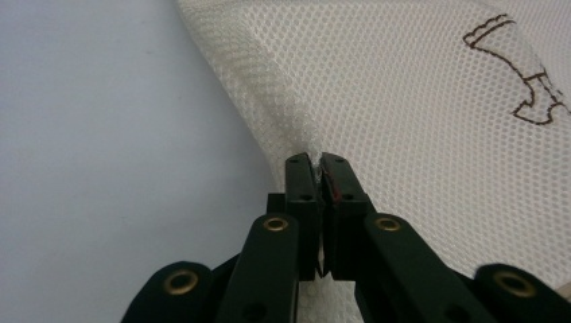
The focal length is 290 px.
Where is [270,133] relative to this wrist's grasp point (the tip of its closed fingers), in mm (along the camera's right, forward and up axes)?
(-17, 24, 21)

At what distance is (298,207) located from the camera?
7.9cm

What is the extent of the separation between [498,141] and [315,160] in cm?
13.3

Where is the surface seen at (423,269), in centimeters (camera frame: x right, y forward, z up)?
(2.7, 5.8, -2.1)

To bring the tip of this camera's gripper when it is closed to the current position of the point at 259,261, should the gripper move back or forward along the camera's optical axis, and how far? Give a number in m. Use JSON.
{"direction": "back", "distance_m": 0.054}

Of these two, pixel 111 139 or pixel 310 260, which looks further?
pixel 111 139

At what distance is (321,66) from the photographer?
180 mm

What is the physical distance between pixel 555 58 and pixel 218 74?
253mm

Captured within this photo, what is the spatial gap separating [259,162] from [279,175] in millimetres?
24

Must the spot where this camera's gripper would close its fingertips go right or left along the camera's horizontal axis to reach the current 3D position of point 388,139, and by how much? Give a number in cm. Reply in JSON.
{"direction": "right", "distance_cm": 5.0}

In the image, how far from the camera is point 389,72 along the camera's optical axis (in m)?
0.188

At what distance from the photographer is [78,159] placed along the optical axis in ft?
0.452

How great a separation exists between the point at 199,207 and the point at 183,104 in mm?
61

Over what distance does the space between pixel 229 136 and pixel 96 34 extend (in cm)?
10.7

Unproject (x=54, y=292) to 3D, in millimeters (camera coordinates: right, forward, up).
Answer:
(-90, 113, -51)

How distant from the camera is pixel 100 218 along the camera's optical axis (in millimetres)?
127

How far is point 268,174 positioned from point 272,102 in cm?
3.6

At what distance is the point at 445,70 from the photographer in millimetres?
196

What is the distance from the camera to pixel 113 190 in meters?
0.134

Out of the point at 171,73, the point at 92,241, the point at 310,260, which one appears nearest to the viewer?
the point at 310,260

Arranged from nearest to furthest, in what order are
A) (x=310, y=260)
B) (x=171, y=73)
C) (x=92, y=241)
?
(x=310, y=260), (x=92, y=241), (x=171, y=73)

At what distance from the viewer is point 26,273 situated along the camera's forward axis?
0.374 ft

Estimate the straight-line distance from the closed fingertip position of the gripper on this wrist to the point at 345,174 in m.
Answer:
0.022

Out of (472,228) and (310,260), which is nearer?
(310,260)

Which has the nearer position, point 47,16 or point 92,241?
point 92,241

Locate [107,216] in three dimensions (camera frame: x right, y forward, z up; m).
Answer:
(-0.079, 0.128, -0.024)

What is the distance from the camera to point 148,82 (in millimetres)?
163
